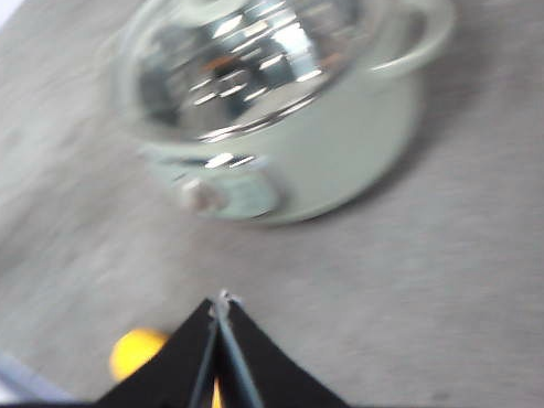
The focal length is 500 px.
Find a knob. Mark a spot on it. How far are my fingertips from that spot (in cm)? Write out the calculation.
Where the fingertips would meet: at (223, 309), depth ~ 13.4 cm
Knob: at (199, 195), depth ~ 37.7 cm
Forward = object depth - fingertip depth = 37.7 - 13.4 = 24.3 cm
Right of the fingertips ~ -1.9 cm
Down from the fingertips ~ -3.9 cm
Distance = sqrt(forward**2 + right**2 + down**2) = sqrt(24.3**2 + (-1.9)**2 + (-3.9)**2) = 24.7 cm
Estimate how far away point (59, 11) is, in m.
0.875
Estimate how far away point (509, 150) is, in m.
0.386
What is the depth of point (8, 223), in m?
0.615
